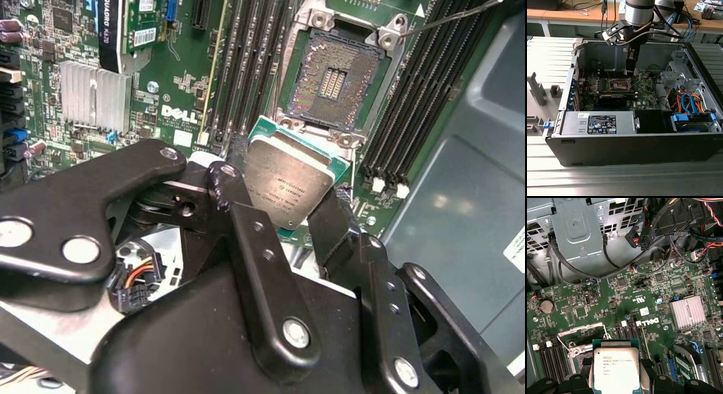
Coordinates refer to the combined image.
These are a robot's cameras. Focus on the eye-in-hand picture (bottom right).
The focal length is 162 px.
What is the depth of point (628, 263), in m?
0.24
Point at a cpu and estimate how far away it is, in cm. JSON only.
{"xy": [617, 369], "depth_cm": 14.6}
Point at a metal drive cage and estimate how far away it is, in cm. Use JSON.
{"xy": [581, 235], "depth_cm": 17.2}
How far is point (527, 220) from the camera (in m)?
0.17
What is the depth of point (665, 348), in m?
0.25
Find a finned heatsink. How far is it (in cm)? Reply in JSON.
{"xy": [687, 312], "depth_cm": 24.2}
